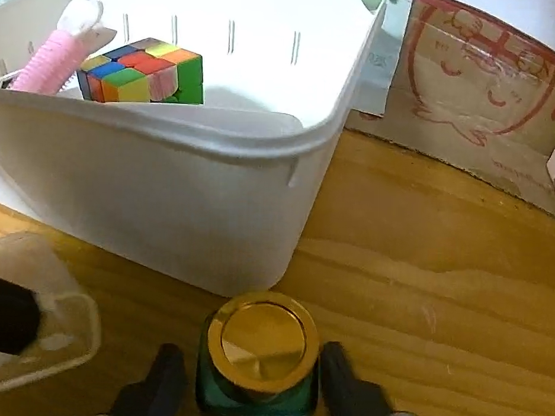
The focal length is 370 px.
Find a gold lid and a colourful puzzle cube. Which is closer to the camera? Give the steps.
Gold lid: pixel (262, 337), depth ≈ 9.8 cm
Colourful puzzle cube: pixel (146, 70), depth ≈ 16.4 cm
Compare the depths: 9.8 < 16.4
Closer to the camera: gold lid
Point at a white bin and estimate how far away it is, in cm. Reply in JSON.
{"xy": [202, 196], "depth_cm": 9.9}
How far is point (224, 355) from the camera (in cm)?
9.3
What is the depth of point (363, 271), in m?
0.17
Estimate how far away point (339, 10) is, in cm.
23.4
